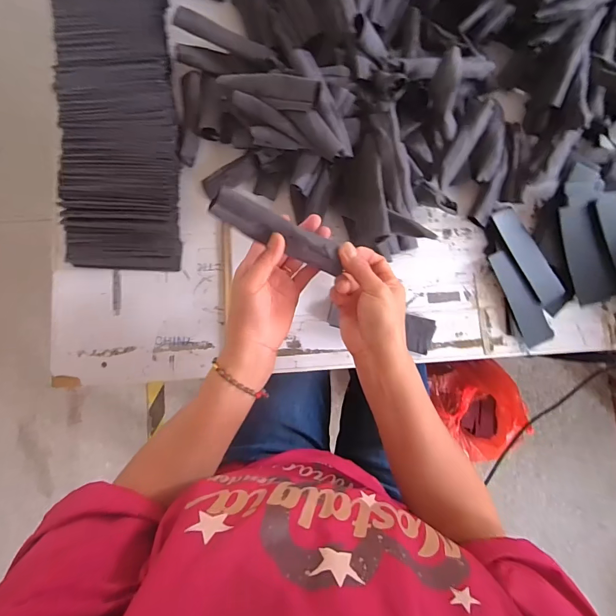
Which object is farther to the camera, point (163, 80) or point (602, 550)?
point (602, 550)

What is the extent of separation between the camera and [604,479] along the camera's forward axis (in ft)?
4.39

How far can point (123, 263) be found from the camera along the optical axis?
0.56 m

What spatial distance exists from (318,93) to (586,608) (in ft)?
1.97

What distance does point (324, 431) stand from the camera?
67.8 cm

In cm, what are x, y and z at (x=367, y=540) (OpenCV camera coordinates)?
(4.6, 18.2, 30.4)

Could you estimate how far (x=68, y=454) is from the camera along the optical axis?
4.119 ft

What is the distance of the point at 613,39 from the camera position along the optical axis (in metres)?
0.58

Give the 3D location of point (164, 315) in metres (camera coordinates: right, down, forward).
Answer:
(-0.208, 0.011, 0.562)

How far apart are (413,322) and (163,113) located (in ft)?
1.52

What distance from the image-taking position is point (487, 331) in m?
0.59

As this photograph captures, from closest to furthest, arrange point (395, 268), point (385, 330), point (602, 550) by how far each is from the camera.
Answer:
point (385, 330)
point (395, 268)
point (602, 550)

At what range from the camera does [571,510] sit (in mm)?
1316

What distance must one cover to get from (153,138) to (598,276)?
682 millimetres

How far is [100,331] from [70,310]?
0.165ft

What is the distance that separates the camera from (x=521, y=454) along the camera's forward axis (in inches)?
52.25

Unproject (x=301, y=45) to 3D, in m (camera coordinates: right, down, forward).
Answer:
(-0.009, -0.389, 0.575)

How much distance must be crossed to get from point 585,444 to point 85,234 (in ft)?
5.29

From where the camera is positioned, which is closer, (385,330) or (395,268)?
(385,330)

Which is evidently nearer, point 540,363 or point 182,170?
point 182,170

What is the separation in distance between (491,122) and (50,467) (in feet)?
4.94

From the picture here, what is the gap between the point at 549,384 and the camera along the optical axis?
1348 mm

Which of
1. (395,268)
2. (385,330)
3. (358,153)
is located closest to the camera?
(385,330)
